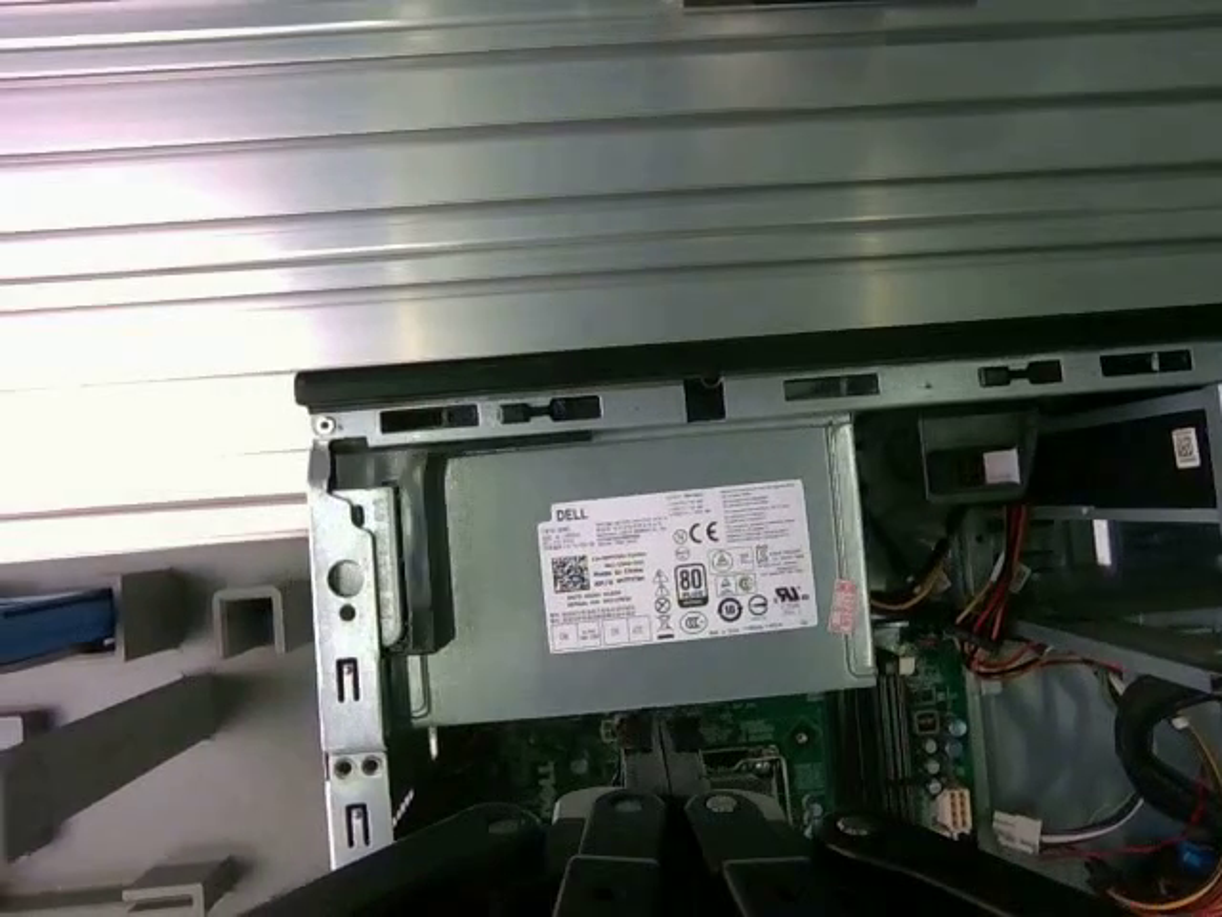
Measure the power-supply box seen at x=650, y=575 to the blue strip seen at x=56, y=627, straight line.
about 24.2 cm
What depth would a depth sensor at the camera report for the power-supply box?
about 21.6 cm
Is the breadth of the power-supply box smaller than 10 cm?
yes
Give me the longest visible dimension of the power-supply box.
about 11.6 cm
